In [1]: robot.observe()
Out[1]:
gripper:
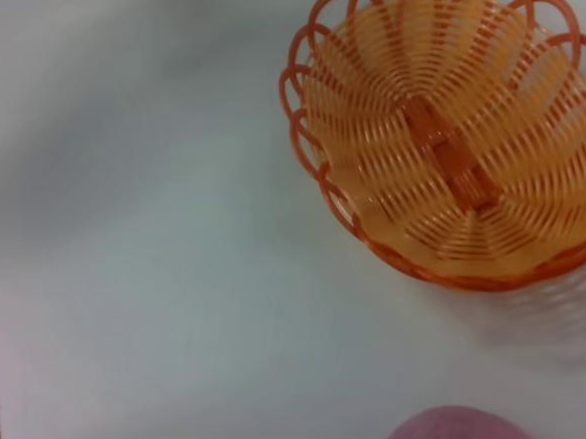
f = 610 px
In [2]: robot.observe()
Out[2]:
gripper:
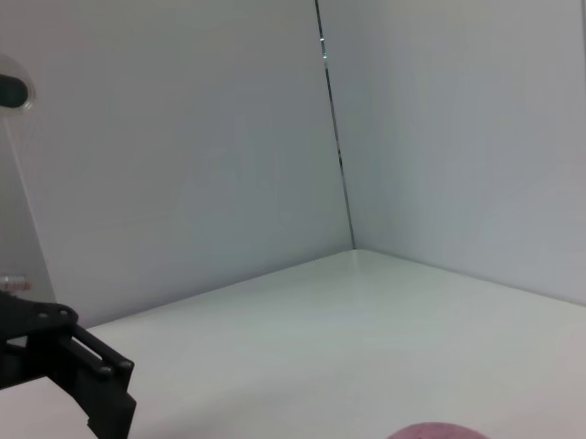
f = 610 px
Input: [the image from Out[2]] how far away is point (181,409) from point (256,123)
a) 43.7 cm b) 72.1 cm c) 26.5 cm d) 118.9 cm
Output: a
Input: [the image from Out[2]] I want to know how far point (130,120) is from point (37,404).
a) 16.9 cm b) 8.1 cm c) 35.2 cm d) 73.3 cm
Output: c
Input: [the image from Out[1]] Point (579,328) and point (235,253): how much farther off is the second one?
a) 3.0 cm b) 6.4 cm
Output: b
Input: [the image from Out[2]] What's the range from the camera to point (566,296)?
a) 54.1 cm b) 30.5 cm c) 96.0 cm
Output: a
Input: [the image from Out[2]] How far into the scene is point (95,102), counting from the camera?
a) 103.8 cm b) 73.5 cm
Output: b
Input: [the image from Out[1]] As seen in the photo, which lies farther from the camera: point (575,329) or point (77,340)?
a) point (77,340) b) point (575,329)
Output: a
